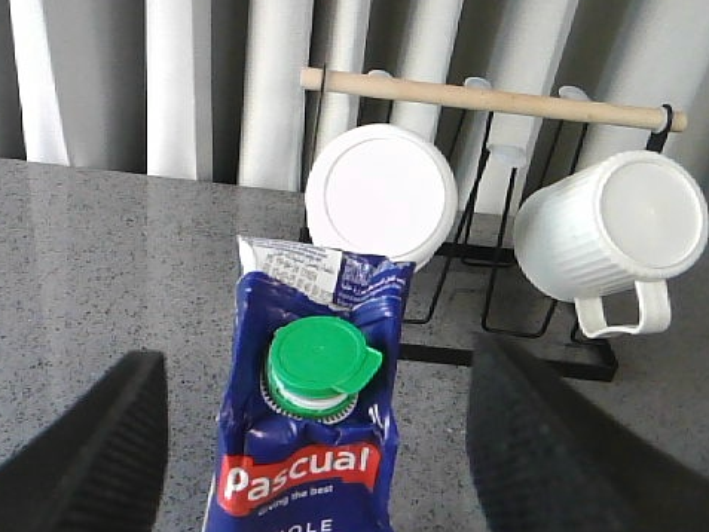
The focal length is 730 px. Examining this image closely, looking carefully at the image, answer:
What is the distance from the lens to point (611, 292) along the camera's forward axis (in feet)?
1.488

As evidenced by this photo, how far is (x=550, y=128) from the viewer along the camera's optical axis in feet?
2.131

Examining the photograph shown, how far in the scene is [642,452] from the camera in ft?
0.274

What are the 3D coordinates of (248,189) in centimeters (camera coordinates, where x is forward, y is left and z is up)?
(65.5, 9.6, 6.9)

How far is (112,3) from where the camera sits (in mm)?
579

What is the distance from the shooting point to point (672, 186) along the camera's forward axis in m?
0.420

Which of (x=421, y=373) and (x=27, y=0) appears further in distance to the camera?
(x=27, y=0)

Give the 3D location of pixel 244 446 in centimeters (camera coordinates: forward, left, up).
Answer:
(21.8, 3.2, -5.2)

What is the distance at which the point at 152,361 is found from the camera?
105mm

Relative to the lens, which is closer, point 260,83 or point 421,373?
point 421,373

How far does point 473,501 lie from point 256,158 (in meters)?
0.347

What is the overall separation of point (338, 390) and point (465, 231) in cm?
40.6

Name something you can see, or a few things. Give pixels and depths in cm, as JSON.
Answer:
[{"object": "milk", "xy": [308, 491], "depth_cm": 22.9}]

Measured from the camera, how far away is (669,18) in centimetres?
56.2

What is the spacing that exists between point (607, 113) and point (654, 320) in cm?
13.3

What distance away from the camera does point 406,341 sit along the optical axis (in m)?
0.515

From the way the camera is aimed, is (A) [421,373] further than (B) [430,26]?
No

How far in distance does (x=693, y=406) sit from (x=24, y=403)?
43.3 centimetres
